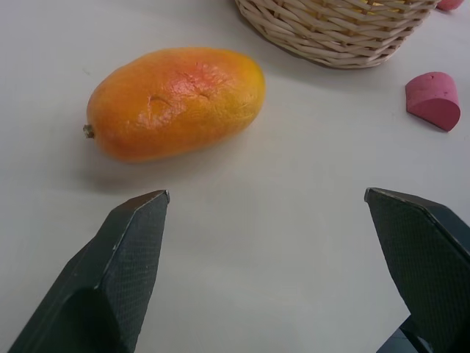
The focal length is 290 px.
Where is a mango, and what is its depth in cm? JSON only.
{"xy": [176, 102], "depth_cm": 13.0}
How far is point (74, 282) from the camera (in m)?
0.06
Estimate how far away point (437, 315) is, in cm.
6.5
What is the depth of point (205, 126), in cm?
14.2
